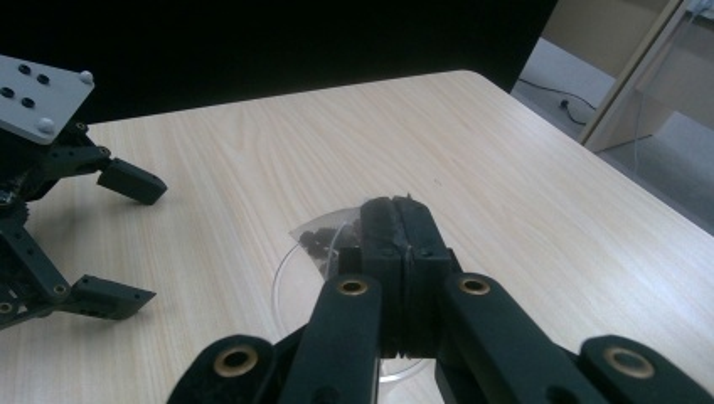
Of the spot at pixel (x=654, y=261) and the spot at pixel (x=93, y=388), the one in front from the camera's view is the spot at pixel (x=93, y=388).
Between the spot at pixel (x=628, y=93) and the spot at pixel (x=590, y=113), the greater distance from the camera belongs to the spot at pixel (x=590, y=113).
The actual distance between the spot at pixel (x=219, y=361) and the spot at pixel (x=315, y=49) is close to 82.6 cm.
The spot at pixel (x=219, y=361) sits 5.5 cm from the camera.
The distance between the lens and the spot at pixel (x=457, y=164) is 36.5 cm.
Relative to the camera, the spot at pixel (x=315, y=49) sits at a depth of 79.8 cm.
